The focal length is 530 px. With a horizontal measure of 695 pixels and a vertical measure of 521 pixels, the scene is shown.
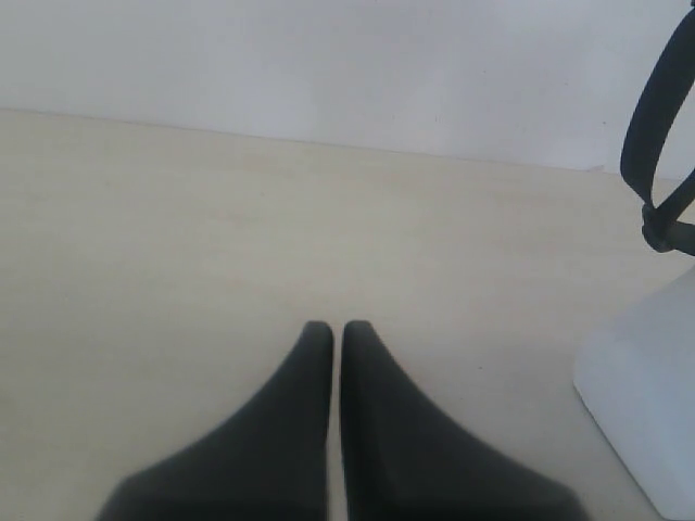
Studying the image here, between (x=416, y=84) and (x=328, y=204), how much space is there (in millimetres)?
200

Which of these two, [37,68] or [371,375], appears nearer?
[371,375]

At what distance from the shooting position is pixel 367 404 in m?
0.082

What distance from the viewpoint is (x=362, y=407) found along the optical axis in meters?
0.087

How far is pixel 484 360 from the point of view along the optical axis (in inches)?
15.54

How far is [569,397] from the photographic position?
0.372 m

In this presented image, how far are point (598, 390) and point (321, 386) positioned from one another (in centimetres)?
32.5

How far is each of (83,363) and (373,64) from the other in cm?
45.2

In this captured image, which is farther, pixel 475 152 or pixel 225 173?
pixel 475 152

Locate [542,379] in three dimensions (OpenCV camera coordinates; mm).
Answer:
(140, 102, 384)

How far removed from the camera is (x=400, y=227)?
0.546 metres

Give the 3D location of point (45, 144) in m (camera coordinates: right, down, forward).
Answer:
(-0.349, -0.106, 0.628)

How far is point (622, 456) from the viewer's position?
1.083ft

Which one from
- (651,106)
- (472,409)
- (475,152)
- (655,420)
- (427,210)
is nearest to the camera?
(651,106)

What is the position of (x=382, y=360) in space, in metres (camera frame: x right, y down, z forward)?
(0.007, 0.023, 0.097)

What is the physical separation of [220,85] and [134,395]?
42.6 centimetres

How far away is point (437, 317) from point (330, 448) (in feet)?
0.492

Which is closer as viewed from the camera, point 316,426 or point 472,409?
point 316,426

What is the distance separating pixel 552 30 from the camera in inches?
24.07

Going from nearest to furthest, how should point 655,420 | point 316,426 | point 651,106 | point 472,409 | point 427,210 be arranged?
point 316,426, point 651,106, point 655,420, point 472,409, point 427,210

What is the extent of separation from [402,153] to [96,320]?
1.446 ft

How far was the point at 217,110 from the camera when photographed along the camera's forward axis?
0.677m

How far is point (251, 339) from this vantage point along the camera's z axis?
0.392 metres
